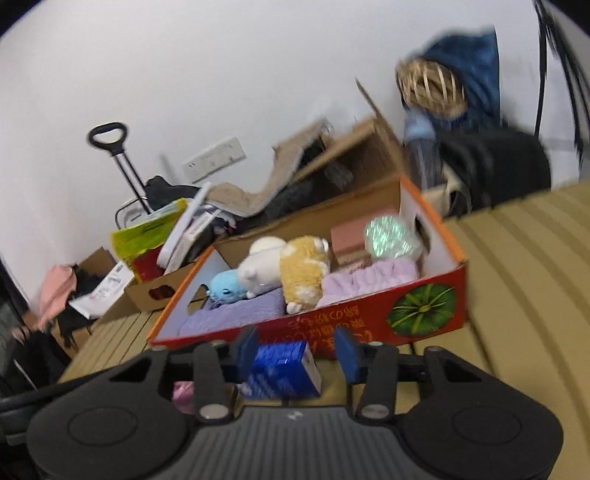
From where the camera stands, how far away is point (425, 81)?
0.551 meters

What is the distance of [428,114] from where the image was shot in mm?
611

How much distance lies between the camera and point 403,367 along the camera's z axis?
8.6cm

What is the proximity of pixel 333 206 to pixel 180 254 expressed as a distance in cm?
27.0

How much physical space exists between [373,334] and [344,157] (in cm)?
41.4

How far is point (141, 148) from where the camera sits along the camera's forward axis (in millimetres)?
938

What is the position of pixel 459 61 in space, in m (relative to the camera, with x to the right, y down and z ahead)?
(0.431, -0.541, 0.470)

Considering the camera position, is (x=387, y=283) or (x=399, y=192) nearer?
(x=387, y=283)

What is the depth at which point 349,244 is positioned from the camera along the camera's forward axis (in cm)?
33.9

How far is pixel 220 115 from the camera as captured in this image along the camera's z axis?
0.844 meters

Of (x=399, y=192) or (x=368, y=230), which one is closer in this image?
(x=368, y=230)

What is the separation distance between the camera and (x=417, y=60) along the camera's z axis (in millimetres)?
552

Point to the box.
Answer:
(331, 329)

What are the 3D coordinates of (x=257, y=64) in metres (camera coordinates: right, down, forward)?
(-0.130, -0.676, 0.728)

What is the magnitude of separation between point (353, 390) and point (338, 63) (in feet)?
2.958

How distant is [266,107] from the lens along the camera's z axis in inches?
32.06

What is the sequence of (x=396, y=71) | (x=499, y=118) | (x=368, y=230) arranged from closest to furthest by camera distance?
(x=368, y=230) < (x=499, y=118) < (x=396, y=71)

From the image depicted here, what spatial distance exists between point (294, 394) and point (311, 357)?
3.6 cm
